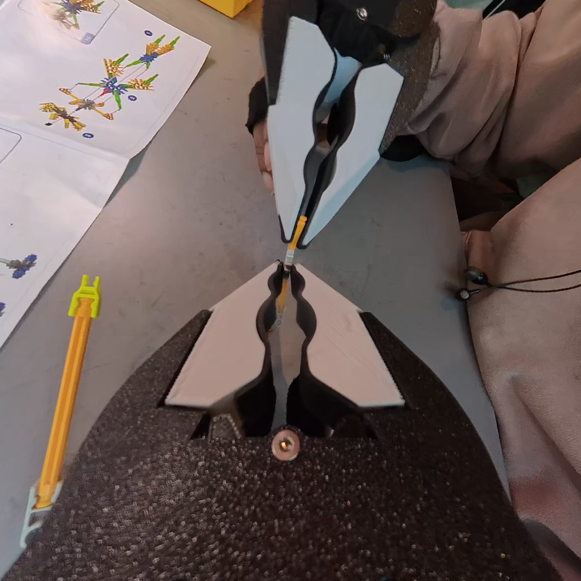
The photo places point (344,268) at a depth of twenty-one centimetres.
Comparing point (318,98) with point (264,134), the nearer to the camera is point (318,98).
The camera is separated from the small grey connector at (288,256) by fourteen centimetres.
